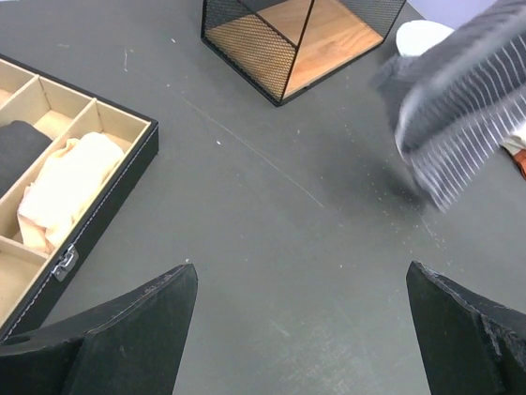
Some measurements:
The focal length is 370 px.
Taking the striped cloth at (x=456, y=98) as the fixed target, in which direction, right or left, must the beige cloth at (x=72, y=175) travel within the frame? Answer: right
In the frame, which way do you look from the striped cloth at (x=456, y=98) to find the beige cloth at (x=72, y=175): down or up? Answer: down
